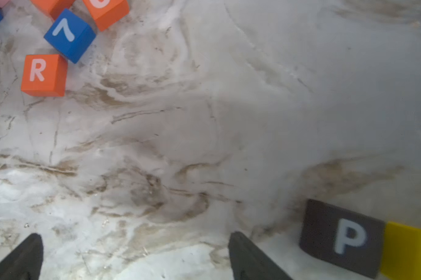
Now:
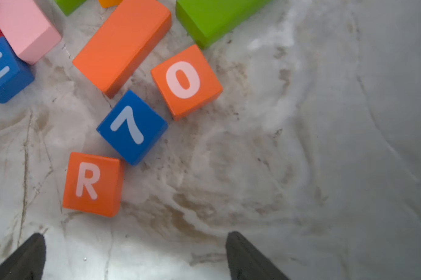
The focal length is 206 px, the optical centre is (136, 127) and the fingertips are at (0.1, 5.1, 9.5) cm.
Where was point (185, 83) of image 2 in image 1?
out of view
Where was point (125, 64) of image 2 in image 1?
out of view
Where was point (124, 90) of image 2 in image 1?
[63, 11]
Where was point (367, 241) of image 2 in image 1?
[223, 88]
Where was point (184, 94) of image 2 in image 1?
[100, 5]
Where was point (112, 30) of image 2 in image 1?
out of view
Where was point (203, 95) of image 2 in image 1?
[113, 4]
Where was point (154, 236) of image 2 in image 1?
[87, 109]
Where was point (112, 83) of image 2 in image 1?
[54, 6]
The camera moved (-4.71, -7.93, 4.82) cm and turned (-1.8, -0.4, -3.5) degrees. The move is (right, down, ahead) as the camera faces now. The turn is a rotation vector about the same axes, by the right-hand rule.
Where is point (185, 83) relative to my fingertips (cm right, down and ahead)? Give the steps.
Same point in image 1: out of view, so can't triangulate
Estimated depth ~ 11.1 cm
Right of the camera ~ 2.7 cm
Down from the camera ~ -2.2 cm
Offset = (right, down, depth) - fingertips = (2.7, -2.2, 11.1) - (0.1, 5.1, 9.5) = (2.6, -7.3, 1.6) cm
Is that point where the fingertips would close? no
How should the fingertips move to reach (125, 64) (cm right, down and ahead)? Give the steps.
Same point in image 1: out of view, so can't triangulate
Estimated depth ~ 11.9 cm
Right of the camera ~ -0.6 cm
Down from the camera ~ -3.3 cm
Offset = (right, down, depth) - fingertips = (-0.6, -3.3, 11.9) - (0.1, 5.1, 9.5) = (-0.7, -8.4, 2.4) cm
Is that point where the fingertips would close? no
